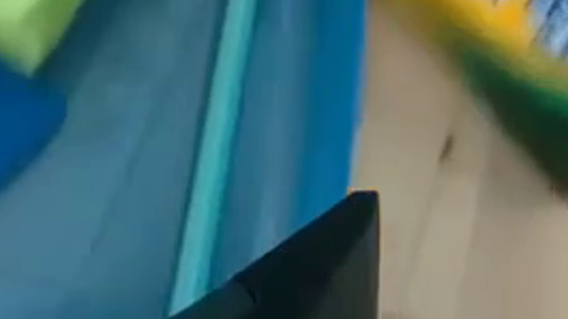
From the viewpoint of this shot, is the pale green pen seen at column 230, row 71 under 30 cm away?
yes
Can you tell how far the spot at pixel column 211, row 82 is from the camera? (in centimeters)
18.6 cm or so.
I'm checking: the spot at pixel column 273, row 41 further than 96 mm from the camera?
yes
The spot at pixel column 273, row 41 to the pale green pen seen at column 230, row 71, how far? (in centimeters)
Looks like 1.6 cm.
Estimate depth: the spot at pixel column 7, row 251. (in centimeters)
That's 16.8 cm.
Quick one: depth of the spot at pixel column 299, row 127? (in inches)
7.4 in, roughly.
